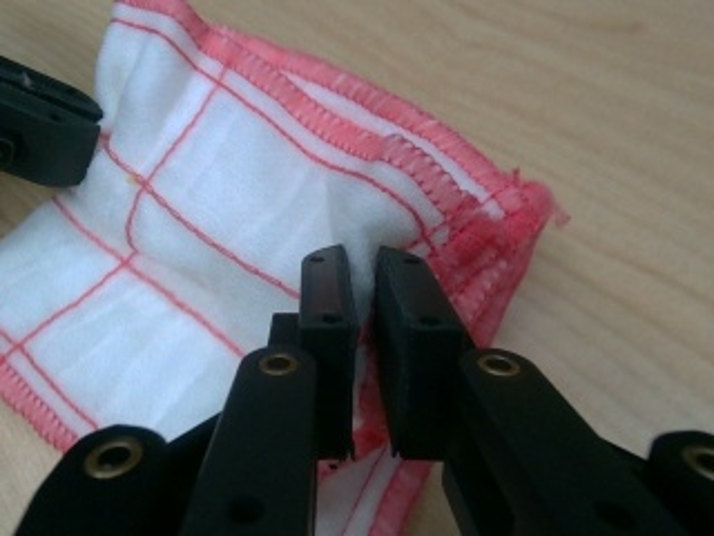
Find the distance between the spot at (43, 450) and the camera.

4.6 inches

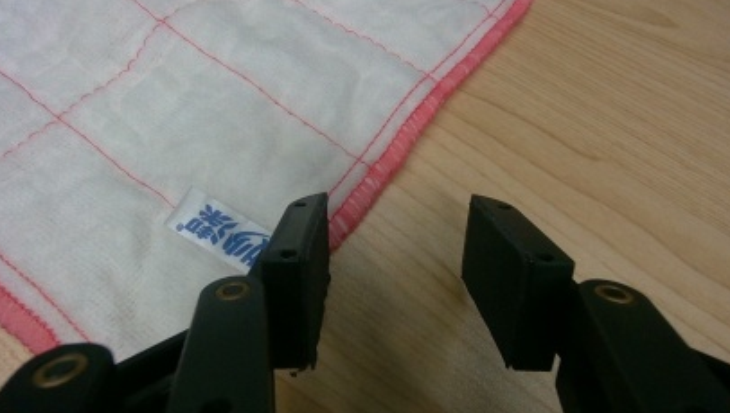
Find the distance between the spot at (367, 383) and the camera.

3.9 inches

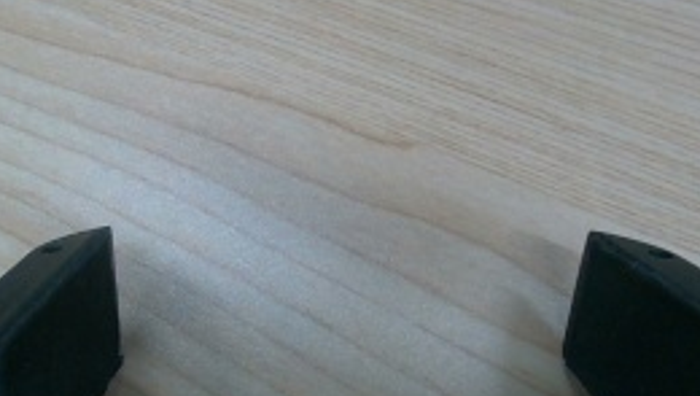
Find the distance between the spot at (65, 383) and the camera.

2.7 inches

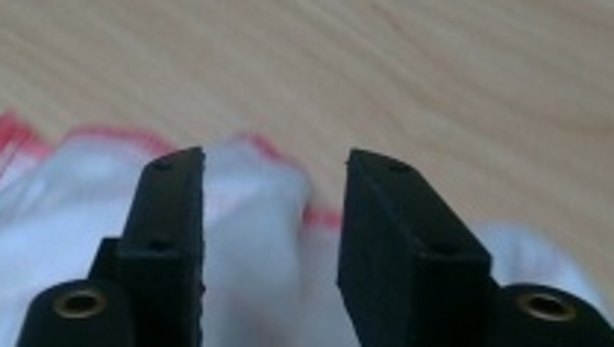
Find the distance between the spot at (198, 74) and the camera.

9.4 inches

